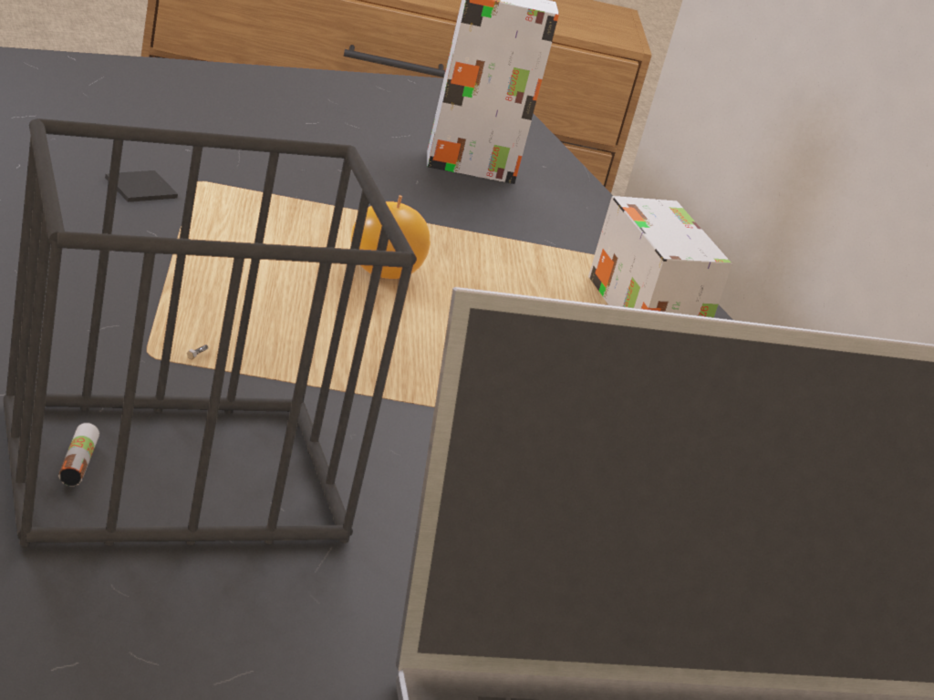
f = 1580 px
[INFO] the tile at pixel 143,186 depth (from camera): 132 cm
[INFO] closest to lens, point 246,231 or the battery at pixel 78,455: the battery at pixel 78,455
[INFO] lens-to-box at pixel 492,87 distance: 146 cm
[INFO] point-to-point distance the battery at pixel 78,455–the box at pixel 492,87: 64 cm
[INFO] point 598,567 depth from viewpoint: 88 cm
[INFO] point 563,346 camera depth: 85 cm
